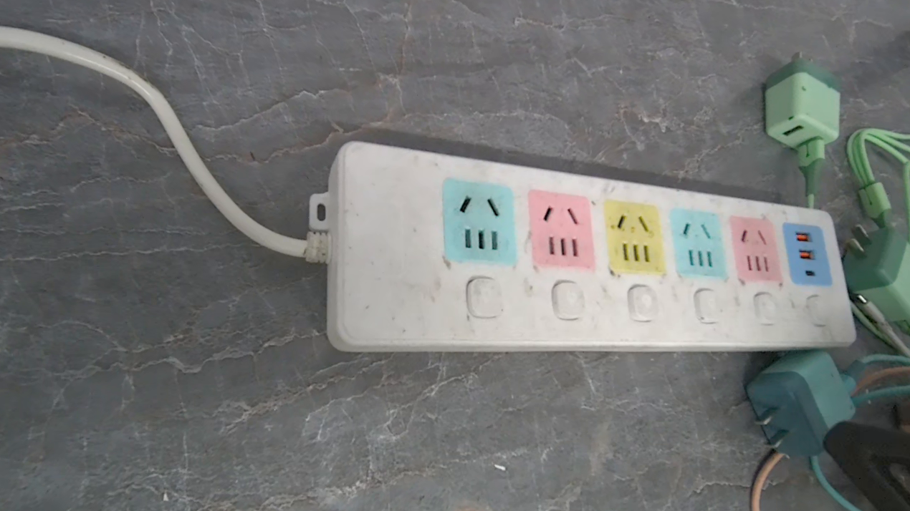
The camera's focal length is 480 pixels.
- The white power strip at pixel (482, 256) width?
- About 78mm across.
